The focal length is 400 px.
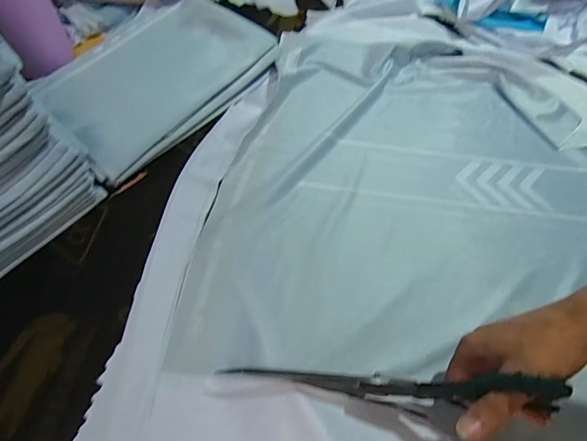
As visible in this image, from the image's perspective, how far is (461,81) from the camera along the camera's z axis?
0.64 metres

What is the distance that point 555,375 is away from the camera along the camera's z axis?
305 millimetres

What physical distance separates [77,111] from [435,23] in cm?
60.7

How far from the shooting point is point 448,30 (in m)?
0.70

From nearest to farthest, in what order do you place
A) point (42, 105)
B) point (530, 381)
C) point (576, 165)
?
point (530, 381) < point (42, 105) < point (576, 165)

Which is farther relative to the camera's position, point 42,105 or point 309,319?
point 42,105

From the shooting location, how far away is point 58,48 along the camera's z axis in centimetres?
52.1

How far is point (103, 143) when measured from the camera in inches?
18.90

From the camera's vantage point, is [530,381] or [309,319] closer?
[530,381]

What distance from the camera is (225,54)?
0.55m

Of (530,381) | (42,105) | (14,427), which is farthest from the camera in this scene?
(42,105)

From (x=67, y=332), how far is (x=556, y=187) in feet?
2.03

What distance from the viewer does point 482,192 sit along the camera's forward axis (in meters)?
0.54

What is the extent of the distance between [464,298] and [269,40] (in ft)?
1.41

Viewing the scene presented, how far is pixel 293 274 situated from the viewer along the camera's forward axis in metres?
0.46

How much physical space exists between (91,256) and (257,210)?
199mm

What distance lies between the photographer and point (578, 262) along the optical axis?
48.7 centimetres

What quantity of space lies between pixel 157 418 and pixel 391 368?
8.98 inches

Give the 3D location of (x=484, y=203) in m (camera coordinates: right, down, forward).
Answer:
(0.246, -0.021, 0.527)

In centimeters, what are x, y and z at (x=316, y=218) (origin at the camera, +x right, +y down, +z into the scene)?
(2.8, -0.3, 49.4)

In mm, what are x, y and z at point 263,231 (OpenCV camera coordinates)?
(-36, 13, 474)

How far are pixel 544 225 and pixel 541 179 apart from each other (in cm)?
7.5

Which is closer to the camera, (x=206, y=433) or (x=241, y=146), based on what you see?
(x=206, y=433)
